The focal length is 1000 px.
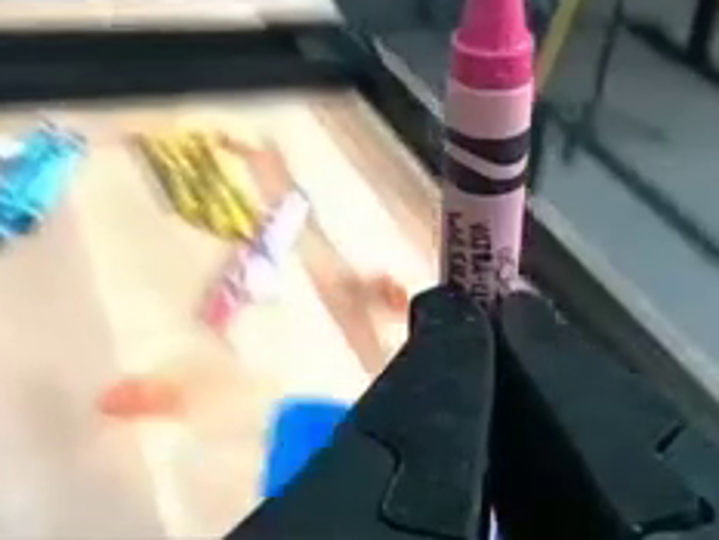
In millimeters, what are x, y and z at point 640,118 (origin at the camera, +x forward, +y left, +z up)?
(2740, -786, 424)

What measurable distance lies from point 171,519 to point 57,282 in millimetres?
136

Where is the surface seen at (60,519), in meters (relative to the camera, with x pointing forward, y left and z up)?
(0.318, 0.091, -0.075)

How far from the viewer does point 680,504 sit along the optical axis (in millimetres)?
63

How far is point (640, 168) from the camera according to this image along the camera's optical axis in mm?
2481

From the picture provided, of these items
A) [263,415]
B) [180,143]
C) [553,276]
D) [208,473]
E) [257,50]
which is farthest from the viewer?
[257,50]

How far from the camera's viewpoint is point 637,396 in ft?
0.26

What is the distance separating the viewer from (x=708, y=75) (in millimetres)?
3086

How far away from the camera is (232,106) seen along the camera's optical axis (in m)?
0.57

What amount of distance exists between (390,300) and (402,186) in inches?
4.12

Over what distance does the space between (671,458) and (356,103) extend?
0.54m

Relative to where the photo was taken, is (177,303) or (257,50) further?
(257,50)

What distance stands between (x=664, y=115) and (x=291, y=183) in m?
2.46

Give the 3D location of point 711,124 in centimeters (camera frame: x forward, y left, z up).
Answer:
(275.9, -99.5, 41.0)

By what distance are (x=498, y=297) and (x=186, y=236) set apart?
368mm

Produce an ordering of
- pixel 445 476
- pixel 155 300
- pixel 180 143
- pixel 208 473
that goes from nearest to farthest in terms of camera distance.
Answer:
1. pixel 445 476
2. pixel 208 473
3. pixel 155 300
4. pixel 180 143

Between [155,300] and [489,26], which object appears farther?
[155,300]

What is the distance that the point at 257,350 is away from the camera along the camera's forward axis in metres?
0.40

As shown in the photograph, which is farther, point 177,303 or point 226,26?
point 226,26

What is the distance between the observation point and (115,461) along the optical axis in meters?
0.34

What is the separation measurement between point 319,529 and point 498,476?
0.107 ft

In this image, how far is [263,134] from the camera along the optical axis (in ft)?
1.80

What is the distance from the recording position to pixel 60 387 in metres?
0.37
